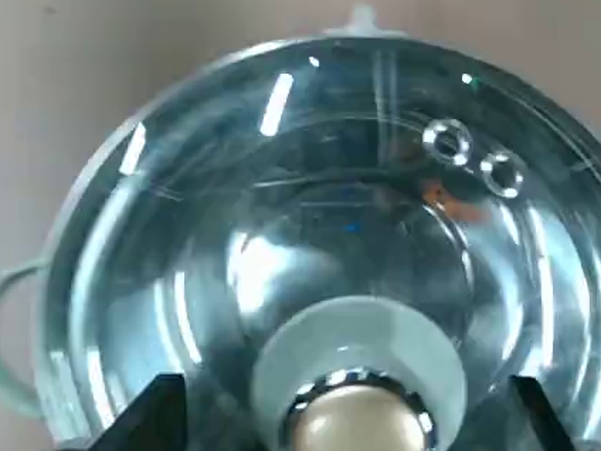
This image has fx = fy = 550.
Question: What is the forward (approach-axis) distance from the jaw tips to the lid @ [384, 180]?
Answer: 0.126 m

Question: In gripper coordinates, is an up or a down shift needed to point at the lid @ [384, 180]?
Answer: up

